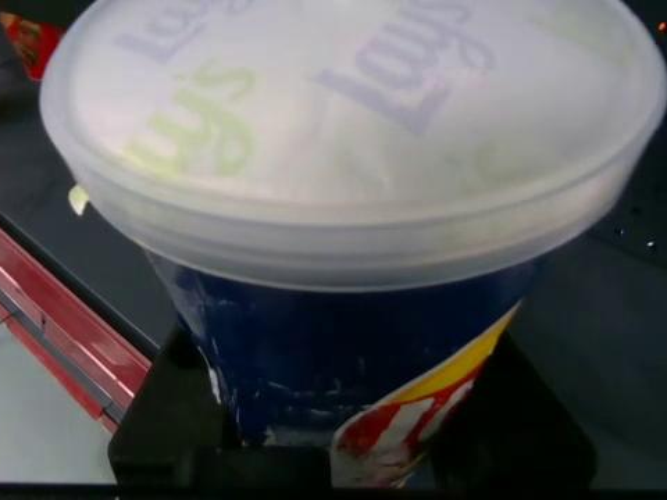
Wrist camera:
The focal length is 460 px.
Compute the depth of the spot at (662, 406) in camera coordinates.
roughly 0.288 metres
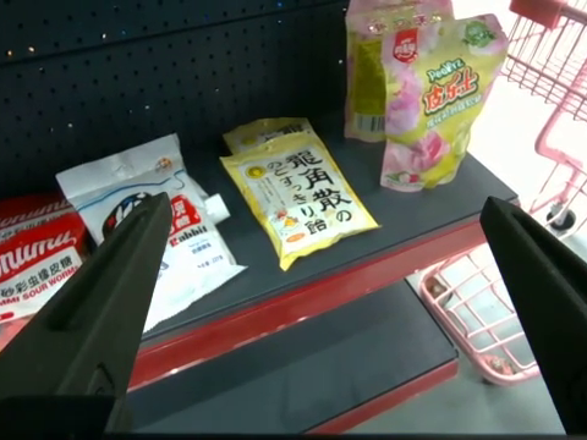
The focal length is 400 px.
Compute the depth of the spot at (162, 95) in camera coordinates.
roughly 0.532 metres
